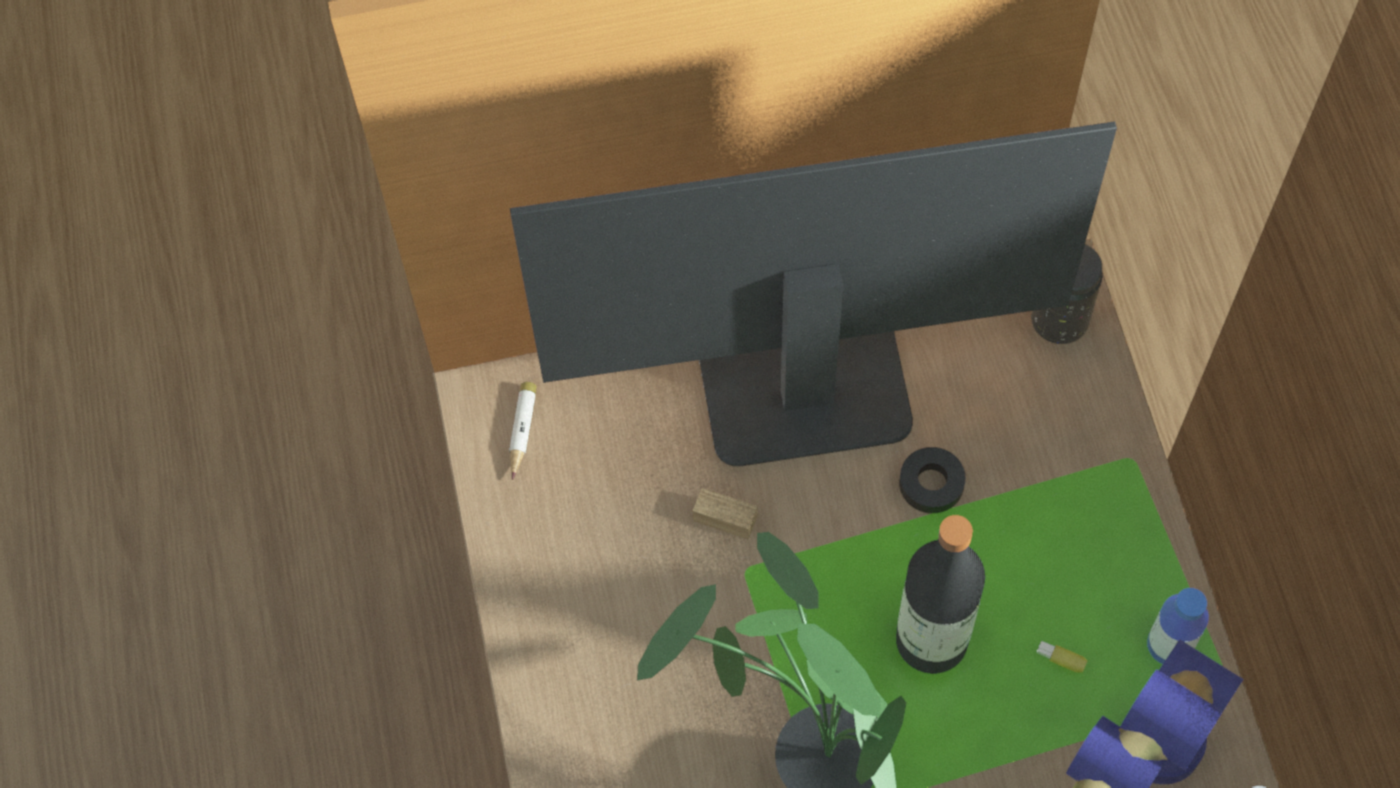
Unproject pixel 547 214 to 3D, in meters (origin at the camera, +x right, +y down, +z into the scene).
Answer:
(-0.140, -0.164, 2.019)

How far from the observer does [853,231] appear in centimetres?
213.5

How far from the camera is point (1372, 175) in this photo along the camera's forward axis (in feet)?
7.41

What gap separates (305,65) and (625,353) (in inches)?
64.77

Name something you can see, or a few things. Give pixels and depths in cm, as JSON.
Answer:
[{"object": "plug", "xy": [1063, 657], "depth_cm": 228.3}]

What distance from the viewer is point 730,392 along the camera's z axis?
2427 mm

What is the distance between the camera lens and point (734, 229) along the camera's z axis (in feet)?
6.88

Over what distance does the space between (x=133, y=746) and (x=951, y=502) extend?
145.6 centimetres

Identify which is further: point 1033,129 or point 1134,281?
point 1134,281

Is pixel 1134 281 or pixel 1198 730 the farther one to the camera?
pixel 1134 281

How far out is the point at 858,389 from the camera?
7.958 ft

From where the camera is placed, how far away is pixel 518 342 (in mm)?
2723

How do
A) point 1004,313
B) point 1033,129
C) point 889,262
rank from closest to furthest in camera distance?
point 889,262, point 1004,313, point 1033,129

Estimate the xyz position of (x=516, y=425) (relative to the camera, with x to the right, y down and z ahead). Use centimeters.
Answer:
(-20.1, 3.4, 240.8)

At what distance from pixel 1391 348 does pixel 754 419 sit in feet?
2.22

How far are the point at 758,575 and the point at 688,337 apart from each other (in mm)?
269

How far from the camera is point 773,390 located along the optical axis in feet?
7.96

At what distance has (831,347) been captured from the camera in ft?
7.53
